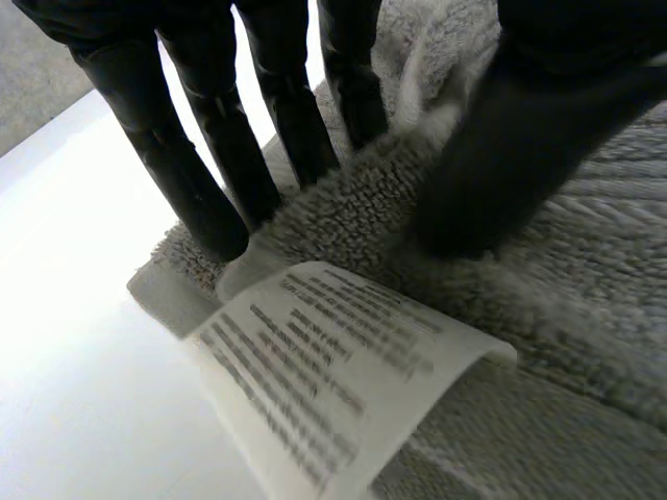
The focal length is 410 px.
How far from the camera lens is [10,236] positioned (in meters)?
0.31

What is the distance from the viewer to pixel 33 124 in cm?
48.9

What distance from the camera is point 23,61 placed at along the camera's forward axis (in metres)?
0.47

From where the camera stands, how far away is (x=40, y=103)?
0.49m

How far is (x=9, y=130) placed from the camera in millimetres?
477
